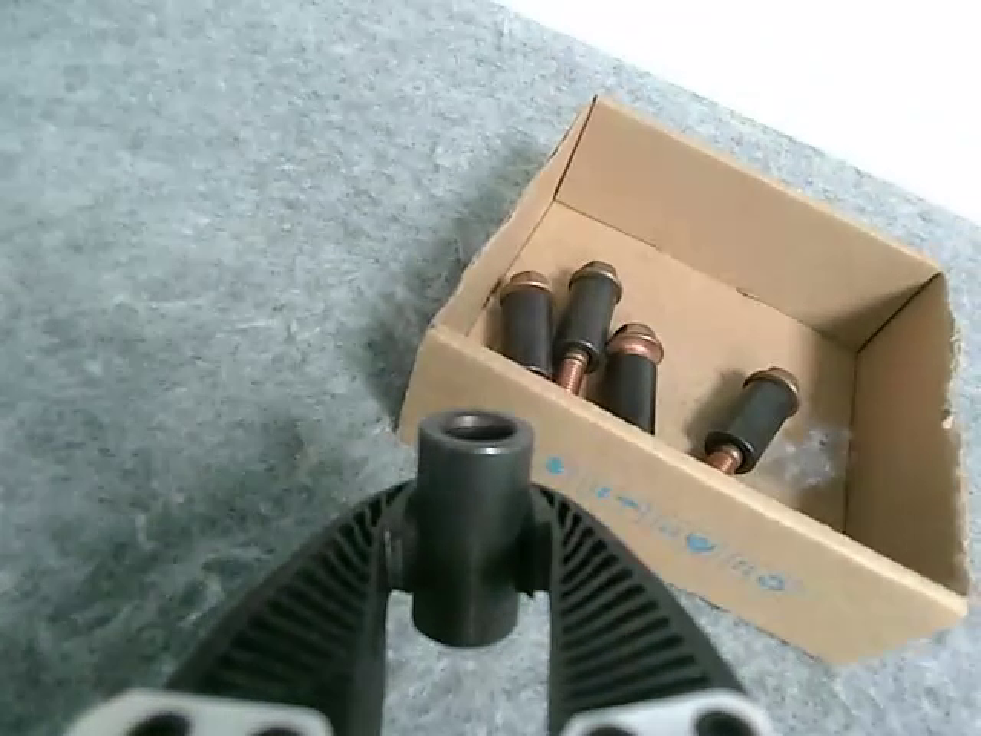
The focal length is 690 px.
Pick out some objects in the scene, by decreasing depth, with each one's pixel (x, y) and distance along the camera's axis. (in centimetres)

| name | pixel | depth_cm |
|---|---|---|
| cardboard box | [736, 272] | 29.5 |
| bolt with black sleeve | [595, 290] | 25.2 |
| bolt with black sleeve | [633, 353] | 23.9 |

